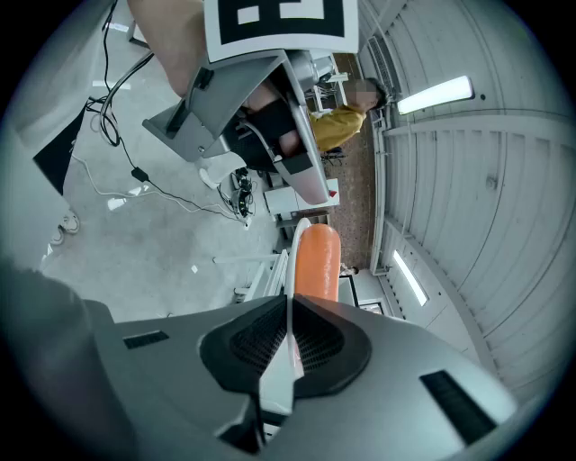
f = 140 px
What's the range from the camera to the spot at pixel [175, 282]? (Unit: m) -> around 0.85 m
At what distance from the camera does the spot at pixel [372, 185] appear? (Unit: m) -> around 2.81 m
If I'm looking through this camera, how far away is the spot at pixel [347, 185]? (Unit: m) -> around 2.92 m
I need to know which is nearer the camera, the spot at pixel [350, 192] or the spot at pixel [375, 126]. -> the spot at pixel [375, 126]
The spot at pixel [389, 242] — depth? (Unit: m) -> around 3.12 m
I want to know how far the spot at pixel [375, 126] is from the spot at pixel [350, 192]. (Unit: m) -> around 1.52 m
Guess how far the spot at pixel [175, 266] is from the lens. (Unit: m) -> around 0.89 m
